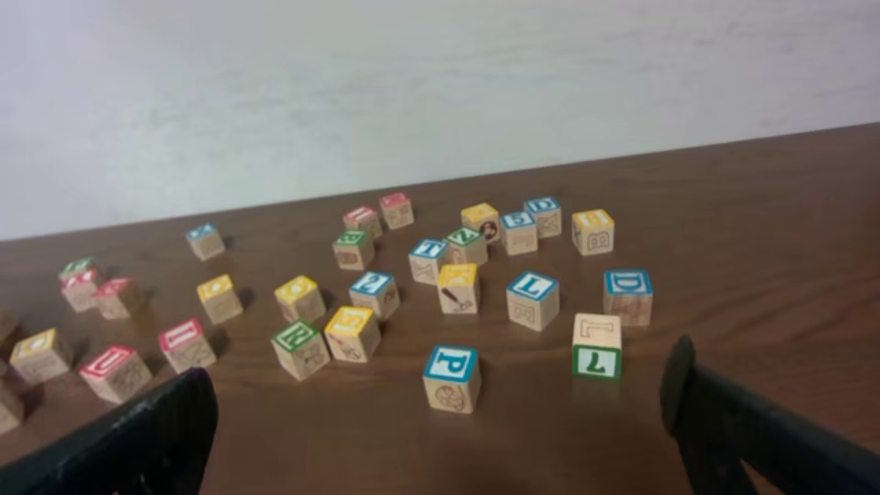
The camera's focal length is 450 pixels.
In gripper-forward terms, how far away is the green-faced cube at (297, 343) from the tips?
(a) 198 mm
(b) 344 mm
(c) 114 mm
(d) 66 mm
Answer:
a
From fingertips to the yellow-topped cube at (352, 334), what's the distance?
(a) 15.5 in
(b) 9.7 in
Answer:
b
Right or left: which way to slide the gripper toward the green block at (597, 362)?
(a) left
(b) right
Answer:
b
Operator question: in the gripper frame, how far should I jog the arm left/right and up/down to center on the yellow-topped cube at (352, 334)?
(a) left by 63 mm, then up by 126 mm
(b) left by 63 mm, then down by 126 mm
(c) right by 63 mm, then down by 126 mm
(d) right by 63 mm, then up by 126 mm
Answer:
b
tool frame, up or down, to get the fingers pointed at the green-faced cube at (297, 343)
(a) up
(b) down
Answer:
b
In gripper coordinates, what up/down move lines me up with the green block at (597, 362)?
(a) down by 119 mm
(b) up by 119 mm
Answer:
a
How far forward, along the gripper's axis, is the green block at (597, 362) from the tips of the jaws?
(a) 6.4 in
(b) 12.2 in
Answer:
a
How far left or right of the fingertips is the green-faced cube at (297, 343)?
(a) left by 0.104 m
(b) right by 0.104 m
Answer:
a
